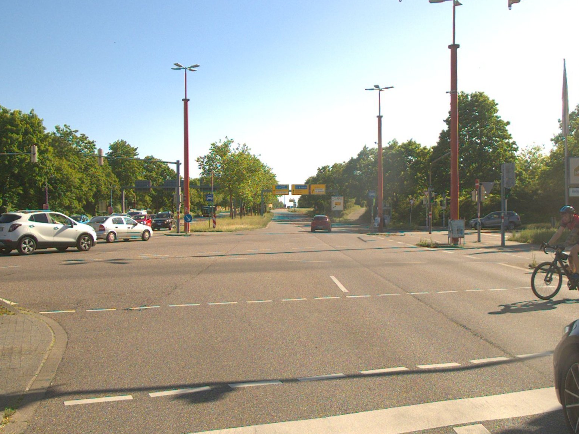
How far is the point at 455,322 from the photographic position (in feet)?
29.5

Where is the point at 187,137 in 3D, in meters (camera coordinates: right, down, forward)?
(-8.11, -6.07, 47.76)

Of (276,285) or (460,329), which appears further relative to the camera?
(276,285)

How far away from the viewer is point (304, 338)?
7.70 m

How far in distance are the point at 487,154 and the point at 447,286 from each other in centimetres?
5778

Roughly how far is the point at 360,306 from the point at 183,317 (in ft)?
10.3

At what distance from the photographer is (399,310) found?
1010cm

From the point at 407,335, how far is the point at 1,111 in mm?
65233

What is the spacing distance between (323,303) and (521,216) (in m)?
60.6

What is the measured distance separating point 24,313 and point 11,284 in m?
4.10

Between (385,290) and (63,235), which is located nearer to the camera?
(385,290)

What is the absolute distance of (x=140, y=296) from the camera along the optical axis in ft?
38.0

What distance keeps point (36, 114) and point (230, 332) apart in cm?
6420

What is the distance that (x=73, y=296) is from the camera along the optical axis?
37.5 ft

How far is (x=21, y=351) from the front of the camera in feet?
22.4

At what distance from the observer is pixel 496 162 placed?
63.0m

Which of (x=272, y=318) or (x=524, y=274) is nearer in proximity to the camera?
(x=272, y=318)

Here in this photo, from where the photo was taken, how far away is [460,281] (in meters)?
14.3

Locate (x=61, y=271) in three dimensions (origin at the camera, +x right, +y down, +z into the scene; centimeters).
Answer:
(-606, 138, 1588)

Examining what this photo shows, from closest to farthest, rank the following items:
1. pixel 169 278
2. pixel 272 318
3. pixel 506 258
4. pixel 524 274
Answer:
pixel 272 318, pixel 169 278, pixel 524 274, pixel 506 258

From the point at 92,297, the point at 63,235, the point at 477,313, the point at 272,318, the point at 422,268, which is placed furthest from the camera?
the point at 63,235

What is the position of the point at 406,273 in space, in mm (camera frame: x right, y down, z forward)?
(3130, 1438, 16188)

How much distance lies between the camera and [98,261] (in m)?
19.4
